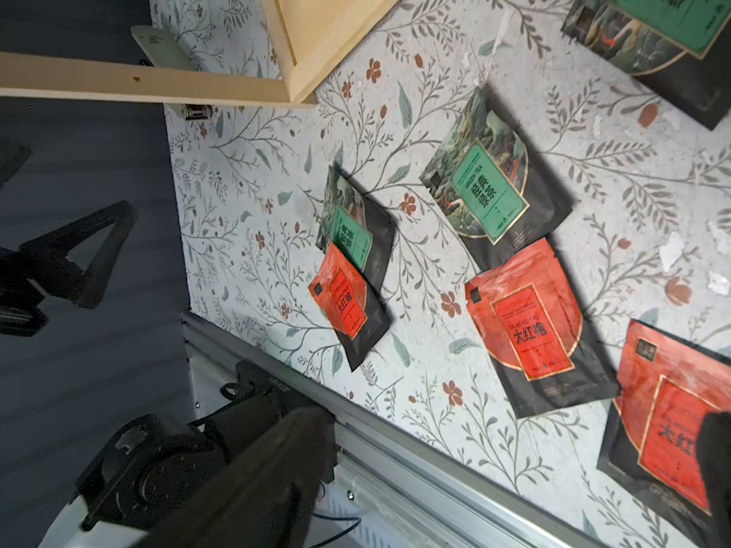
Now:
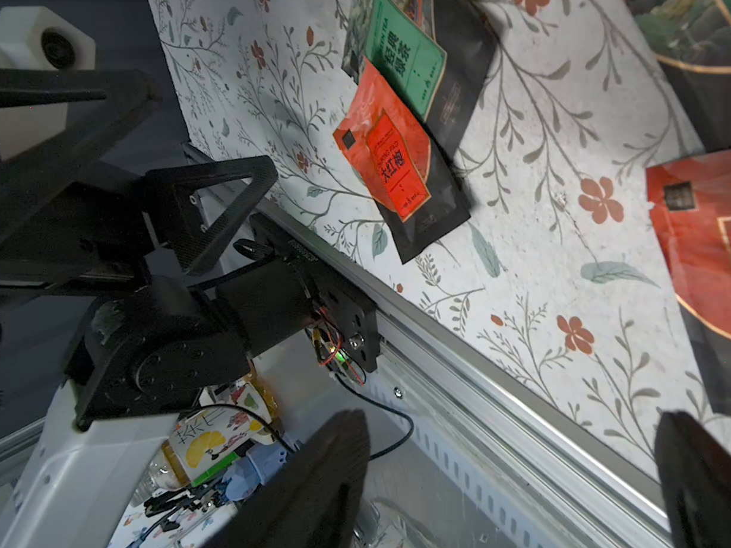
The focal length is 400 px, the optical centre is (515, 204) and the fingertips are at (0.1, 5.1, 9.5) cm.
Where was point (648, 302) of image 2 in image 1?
[480, 358]
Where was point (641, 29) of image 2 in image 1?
[449, 221]
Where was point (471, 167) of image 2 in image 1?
[390, 296]
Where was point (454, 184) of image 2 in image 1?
[380, 308]
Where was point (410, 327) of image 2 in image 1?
[359, 428]
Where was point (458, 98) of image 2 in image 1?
[379, 258]
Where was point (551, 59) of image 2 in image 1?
[420, 235]
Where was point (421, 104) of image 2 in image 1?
[360, 262]
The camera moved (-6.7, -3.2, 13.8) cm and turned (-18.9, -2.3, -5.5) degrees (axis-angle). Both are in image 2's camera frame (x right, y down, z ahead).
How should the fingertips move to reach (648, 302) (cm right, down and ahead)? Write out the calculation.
In image 1: (480, 358)
Lens distortion: small
Without the rotation = (480, 358) rotated by (18.9, 2.3, 5.5) degrees = (490, 216)
Shift in x = 490 − 648 = -158 px
Pixels from centre = 490 − 515 = -25 px
Depth = (focal length × move right − pixels from centre × move ahead) ÷ shift = (400 × (-6.7) − (-25) × 13.8) ÷ (-158) = (-2680 − (-345)) ÷ (-158) = -2335 ÷ (-158) = 14.8 cm
Right of the camera ≈ 4.9 cm
Down from the camera ≈ 3.4 cm
From the fingertips = (right, down, depth) − fingertips = (4.9, 3.4, 14.8) − (0.1, 5.1, 9.5) = (4.8, -1.7, 5.3) cm
Would the fingertips close on that exact spot? no
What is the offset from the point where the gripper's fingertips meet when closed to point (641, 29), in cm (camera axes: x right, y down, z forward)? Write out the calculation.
In image 1: (449, 221)
Lens distortion: small
Without the rotation = (449, 221) rotated by (18.9, 2.3, 5.5) degrees = (468, 80)
Shift in x = 468 − 641 = -173 px
Pixels from centre = 468 − 515 = -47 px
Depth = (focal length × move right − pixels from centre × move ahead) ÷ shift = (400 × (-6.7) − (-47) × 13.8) ÷ (-173) = (-2680 − (-648.6)) ÷ (-173) = -2031.4 ÷ (-173) = 11.7 cm
Right of the camera ≈ 3.7 cm
Down from the camera ≈ -4.8 cm
From the fingertips = (right, down, depth) − fingertips = (3.7, -4.8, 11.7) − (0.1, 5.1, 9.5) = (3.6, -9.9, 2.2) cm
Would the fingertips close on that exact spot? no
